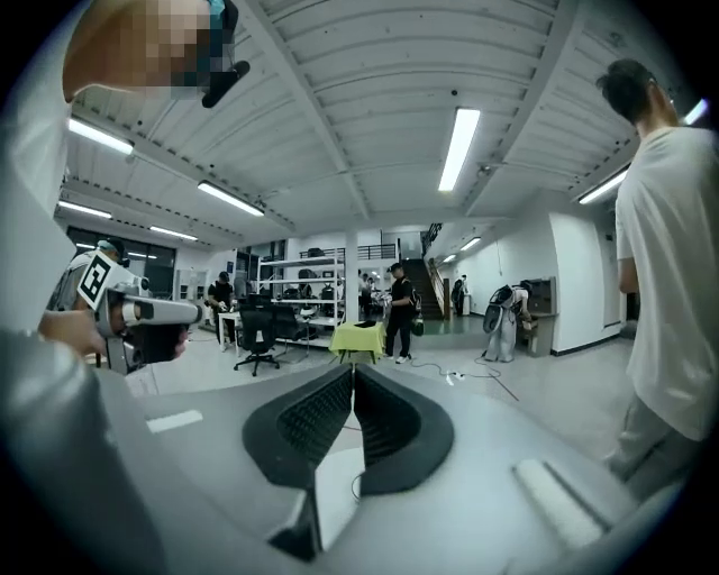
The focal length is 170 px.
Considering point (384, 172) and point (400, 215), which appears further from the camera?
point (400, 215)

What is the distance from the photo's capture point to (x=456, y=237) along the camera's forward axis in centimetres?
467.5

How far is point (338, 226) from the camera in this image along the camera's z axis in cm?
382.6

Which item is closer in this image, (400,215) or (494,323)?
(494,323)

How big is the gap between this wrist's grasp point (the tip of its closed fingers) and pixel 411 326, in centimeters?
289.8

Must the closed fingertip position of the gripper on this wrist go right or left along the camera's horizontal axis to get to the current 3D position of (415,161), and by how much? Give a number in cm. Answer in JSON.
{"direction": "right", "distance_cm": 81.0}

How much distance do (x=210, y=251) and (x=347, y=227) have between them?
17.591 feet

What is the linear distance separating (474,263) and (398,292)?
382.6 centimetres

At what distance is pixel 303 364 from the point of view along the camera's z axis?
8.481ft

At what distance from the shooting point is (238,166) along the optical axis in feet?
6.09

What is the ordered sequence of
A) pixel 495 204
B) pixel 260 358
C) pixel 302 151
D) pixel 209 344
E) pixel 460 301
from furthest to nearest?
pixel 460 301 > pixel 209 344 > pixel 495 204 > pixel 260 358 > pixel 302 151

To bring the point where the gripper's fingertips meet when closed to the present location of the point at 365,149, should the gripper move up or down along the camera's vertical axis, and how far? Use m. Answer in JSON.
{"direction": "up", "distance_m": 1.743}

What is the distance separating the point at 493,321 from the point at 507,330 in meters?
0.25

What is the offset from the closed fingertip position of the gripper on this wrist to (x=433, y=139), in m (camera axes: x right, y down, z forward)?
(0.918, -1.773, 1.462)

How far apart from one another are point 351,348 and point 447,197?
316.7cm

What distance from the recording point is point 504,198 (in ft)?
8.06

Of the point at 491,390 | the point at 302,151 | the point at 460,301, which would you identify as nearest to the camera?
the point at 491,390

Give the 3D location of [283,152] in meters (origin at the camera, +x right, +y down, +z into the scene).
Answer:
(-0.930, -1.690, 1.762)

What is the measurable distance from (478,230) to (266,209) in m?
5.40

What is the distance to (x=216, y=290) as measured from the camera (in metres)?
2.99

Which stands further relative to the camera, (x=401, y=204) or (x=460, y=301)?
(x=460, y=301)

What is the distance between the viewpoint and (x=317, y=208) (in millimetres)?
3366

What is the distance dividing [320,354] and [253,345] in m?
1.30

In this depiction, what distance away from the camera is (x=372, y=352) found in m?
2.30

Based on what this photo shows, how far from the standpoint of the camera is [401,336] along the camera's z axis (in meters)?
2.76

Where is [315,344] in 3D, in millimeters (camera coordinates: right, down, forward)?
(-833, 1212, 3279)

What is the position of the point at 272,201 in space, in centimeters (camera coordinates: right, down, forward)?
(-164.2, -161.6, 295.0)
